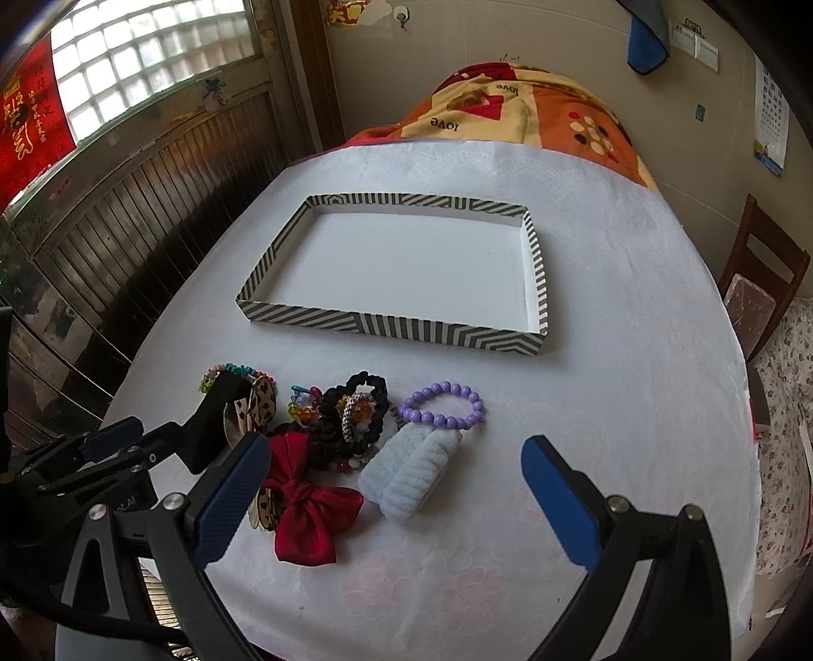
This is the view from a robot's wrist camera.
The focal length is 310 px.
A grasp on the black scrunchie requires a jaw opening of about 5.3 cm.
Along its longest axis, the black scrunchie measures 8.0 cm.
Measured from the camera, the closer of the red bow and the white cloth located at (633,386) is the red bow.
